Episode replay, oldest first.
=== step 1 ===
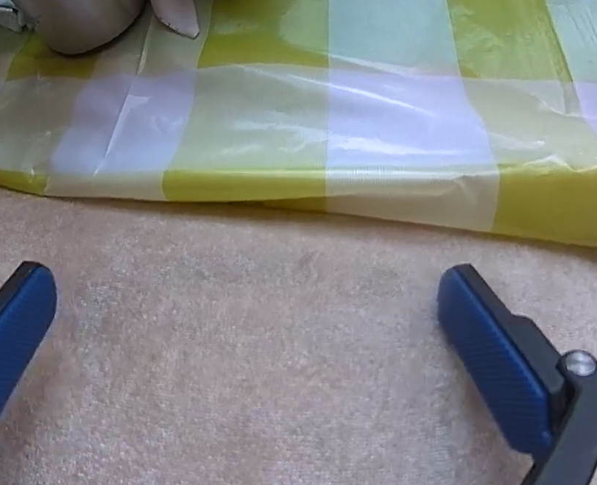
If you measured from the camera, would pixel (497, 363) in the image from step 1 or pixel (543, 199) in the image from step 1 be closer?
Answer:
Pixel (497, 363) in the image from step 1
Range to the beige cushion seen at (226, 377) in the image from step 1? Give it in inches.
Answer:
4.9 inches
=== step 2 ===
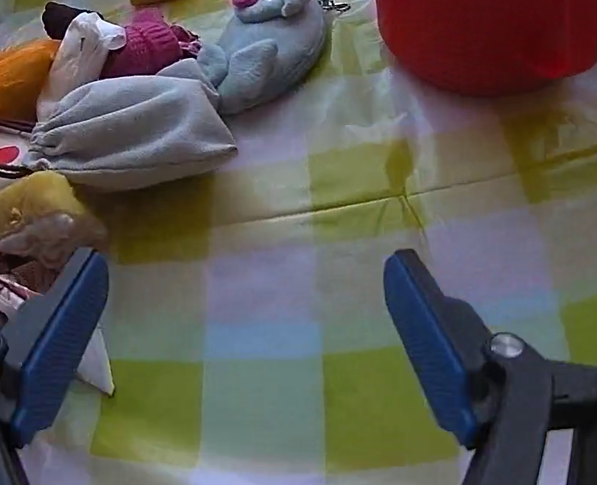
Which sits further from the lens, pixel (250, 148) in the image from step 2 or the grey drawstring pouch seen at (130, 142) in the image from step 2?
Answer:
Pixel (250, 148) in the image from step 2
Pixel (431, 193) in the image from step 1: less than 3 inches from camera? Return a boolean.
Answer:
False
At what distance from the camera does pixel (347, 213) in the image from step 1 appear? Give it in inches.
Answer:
5.8 inches
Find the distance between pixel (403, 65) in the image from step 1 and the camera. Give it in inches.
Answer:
6.8 inches
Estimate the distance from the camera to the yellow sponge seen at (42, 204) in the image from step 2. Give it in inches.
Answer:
7.7 inches
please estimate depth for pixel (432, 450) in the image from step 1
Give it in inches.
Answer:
4.3 inches
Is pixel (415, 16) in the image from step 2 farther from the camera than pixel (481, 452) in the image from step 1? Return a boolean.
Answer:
True
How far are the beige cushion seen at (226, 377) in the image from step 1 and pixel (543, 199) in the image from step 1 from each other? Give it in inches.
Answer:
4.4 inches
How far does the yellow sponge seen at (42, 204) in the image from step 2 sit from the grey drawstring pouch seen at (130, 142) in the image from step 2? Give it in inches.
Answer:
2.3 inches
